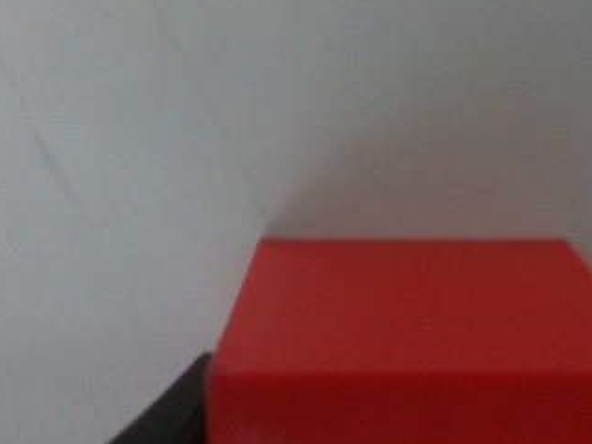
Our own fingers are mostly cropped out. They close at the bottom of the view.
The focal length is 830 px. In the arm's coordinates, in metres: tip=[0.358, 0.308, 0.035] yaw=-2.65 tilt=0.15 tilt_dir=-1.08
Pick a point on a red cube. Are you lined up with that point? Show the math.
Red cube: pixel (439, 363)
Spot straight below the gripper: (421, 426)
Gap right in the picture ≈ 0.000 m
Gap up in the picture ≈ 0.018 m
Picture right, in the arm's axes = (cos(yaw), sin(yaw)) = (cos(-2.65), sin(-2.65)) = (-0.882, -0.472)
Picture up, in the arm's axes = (-sin(yaw), cos(yaw)) = (0.472, -0.882)
Move = gap right × picture right + gap up × picture up = 0.000 × (-0.882, -0.472) + 0.018 × (0.472, -0.882) = (0.008, -0.016) m
New position = tip + move = (0.358, 0.308) + (0.008, -0.016) = (0.366, 0.292) m
Distance to move = √(0.008² + (-0.016)²) = 0.018 m
Lined up (within 0.02 m)? 0.018 < 0.02, so yes
